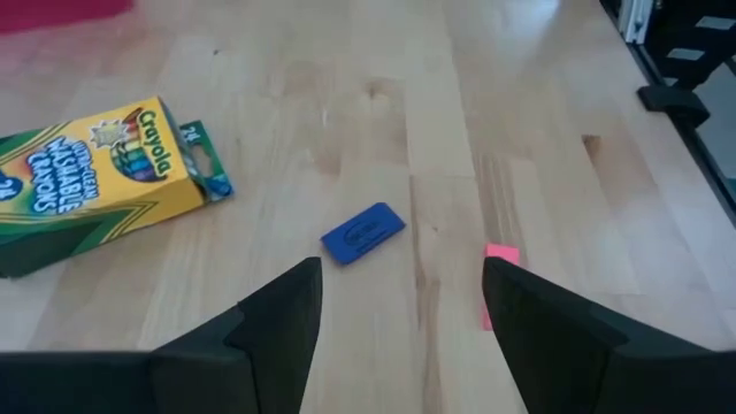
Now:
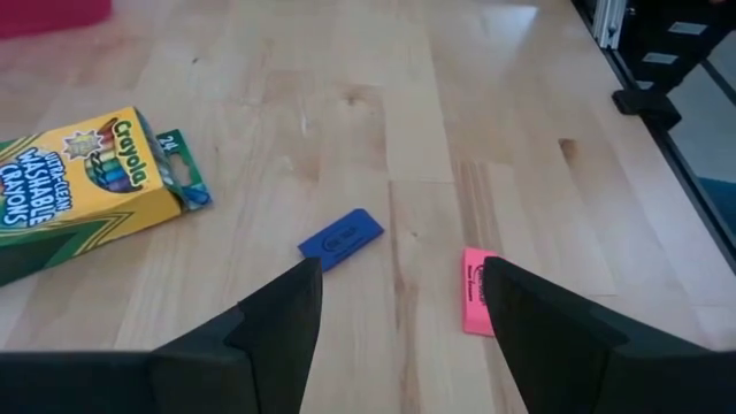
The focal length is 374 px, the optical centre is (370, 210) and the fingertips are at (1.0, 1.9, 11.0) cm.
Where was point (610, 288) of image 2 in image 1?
[634, 287]
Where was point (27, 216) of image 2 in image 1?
[56, 204]
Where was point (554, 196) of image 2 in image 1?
[578, 192]
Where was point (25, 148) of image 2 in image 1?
[53, 137]
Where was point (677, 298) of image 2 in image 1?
[703, 300]
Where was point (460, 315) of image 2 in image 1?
[481, 312]
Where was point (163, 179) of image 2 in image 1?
[188, 170]
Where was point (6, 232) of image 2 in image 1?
[36, 220]
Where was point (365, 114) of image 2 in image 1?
[385, 107]
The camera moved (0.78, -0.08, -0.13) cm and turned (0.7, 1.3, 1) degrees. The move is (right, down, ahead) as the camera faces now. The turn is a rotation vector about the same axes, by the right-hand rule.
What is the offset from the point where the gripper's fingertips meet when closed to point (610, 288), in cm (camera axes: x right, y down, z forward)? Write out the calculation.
Match in image 1: (634, 287)
Lens distortion: small, but the parallax is too slight for a reliable depth
Estimated depth ≈ 22.9 cm
Right of the camera = (x − centre x) × depth ÷ focal length = (610 − 370) × 22.9 ÷ 374 = 14.7 cm
Down from the camera = (y − centre y) × depth ÷ focal length = (288 − 210) × 22.9 ÷ 374 = 4.8 cm
From the fingertips = (right, down, depth) − fingertips = (14.7, 4.8, 22.9) − (1.0, 1.9, 11.0) = (13.7, 2.9, 11.9) cm
Is that point where the fingertips would close? no
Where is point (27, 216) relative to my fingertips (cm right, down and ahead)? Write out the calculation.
Match in image 1: (56, 204)
Lens distortion: small
Corrected for the turn = (56, 204) rotated by (-0.7, -1.3, -1) degrees = (41, 214)
Disparity in x = 41 − 27 = 14 px
Pixels from centre = 41 − 370 = -329 px
Depth = (focal length × move right − pixels from centre × move ahead) ÷ disparity = (374 × 0.78 − (-329) × (-0.13)) ÷ 14 = (291.72 − 42.77) ÷ 14 = 248.95 ÷ 14 = 17.8 cm
Right of the camera ≈ -16.6 cm
Down from the camera ≈ 0.3 cm
From the fingertips = (right, down, depth) − fingertips = (-16.6, 0.3, 17.8) − (1.0, 1.9, 11.0) = (-17.6, -1.6, 6.8) cm
Is that point where the fingertips would close? no
